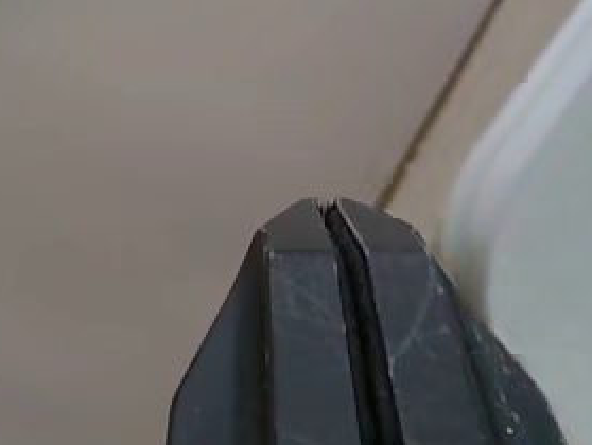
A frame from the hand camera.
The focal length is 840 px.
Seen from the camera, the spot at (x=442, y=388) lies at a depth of 7 cm.
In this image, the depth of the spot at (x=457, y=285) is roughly 8 cm.
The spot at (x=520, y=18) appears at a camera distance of 20 cm.
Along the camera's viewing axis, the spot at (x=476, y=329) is 7 cm out.
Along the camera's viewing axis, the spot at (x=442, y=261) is 8 cm out.
